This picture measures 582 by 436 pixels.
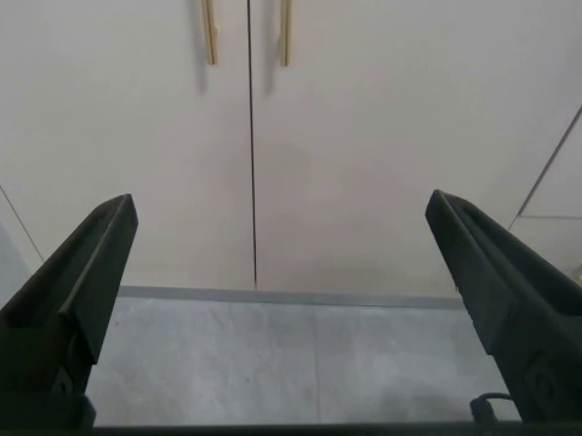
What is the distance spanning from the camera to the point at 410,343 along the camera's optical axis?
0.792 meters

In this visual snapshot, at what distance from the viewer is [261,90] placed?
18.60 inches

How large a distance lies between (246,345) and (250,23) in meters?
0.569

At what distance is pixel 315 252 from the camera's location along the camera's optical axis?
67.1 cm

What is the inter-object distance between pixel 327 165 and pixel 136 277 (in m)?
0.411

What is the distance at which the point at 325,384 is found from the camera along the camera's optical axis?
710 mm

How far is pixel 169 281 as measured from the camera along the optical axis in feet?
2.320

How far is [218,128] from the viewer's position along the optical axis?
1.654 feet

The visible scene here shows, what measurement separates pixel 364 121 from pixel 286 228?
21.0cm

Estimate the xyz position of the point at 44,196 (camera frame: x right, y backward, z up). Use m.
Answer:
(-0.380, -0.565, 0.033)

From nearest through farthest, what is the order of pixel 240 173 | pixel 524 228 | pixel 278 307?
pixel 240 173
pixel 524 228
pixel 278 307

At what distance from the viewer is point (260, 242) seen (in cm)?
64.8

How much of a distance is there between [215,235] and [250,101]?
24.1 centimetres

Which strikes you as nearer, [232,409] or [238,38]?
[238,38]

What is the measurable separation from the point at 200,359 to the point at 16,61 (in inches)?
22.13

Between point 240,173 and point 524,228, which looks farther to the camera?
point 524,228

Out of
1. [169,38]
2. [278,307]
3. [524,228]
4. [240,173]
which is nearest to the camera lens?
[169,38]

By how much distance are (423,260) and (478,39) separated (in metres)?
0.365

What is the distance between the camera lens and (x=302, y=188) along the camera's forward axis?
22.66 inches

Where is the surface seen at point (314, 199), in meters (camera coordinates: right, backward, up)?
(0.033, -0.591, 0.028)

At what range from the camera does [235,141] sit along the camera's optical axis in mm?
518

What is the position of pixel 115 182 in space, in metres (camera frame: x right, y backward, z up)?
(-0.259, -0.554, 0.053)

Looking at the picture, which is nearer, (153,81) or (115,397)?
(153,81)
